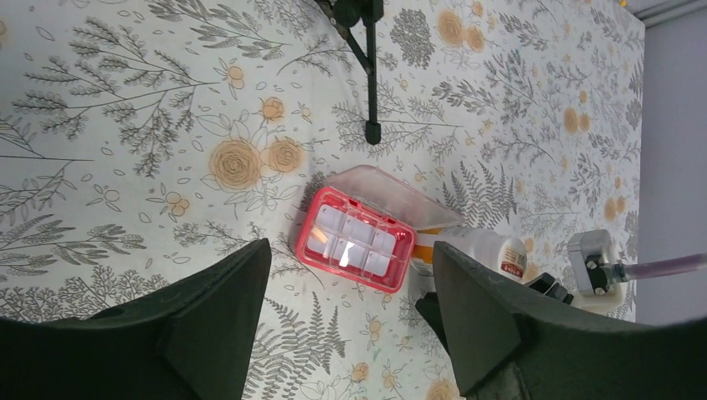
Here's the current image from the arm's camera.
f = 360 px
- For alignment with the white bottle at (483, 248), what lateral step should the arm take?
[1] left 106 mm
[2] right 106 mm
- 2
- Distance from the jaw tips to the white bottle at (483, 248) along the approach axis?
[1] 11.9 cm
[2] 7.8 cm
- 2
